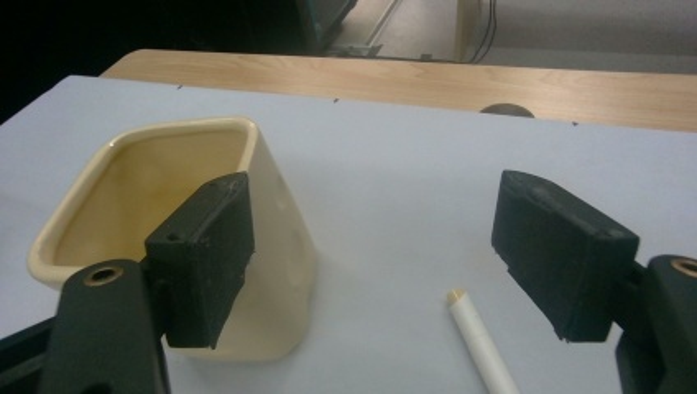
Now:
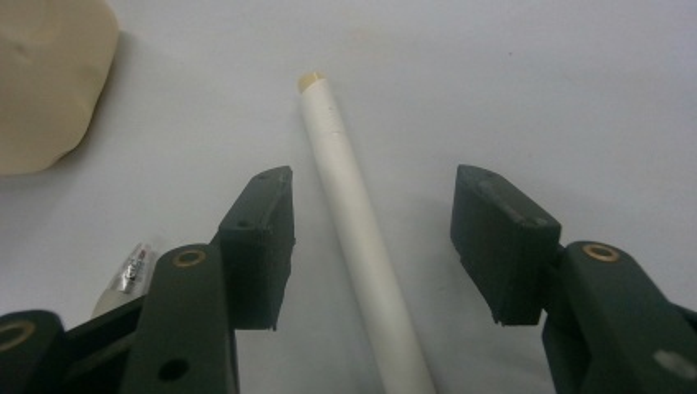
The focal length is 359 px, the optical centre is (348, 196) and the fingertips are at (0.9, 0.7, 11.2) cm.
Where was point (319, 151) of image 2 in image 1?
[475, 351]
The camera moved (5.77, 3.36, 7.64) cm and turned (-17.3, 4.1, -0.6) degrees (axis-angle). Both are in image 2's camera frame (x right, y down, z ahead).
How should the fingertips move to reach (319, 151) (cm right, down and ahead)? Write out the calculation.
In image 1: (475, 351)
Lens distortion: small
With the camera's turn undone = (475, 351) rotated by (17.3, -4.1, 0.6) degrees = (437, 233)
Parallax in x = 437 - 319 = 118 px
Pixels from centre = 437 - 348 = 89 px
Depth = (focal length * move right - pixels from centre * move ahead) / parallax = (359 * 5.77 - 89 * 7.64) / 118 = (2071.43 - 679.96) / 118 = 1391.47 / 118 = 11.8 cm
Right of the camera = (x - centre x) * depth / focal length = (319 - 348) * 11.8 / 359 = -1.0 cm
Down from the camera = (y - centre y) * depth / focal length = (151 - 196) * 11.8 / 359 = -1.5 cm
From the fingertips = (right, down, depth) - fingertips = (-1.0, -1.5, 11.8) - (0.9, 0.7, 11.2) = (-1.9, -2.2, 0.6) cm
Would the fingertips close on that exact spot? no
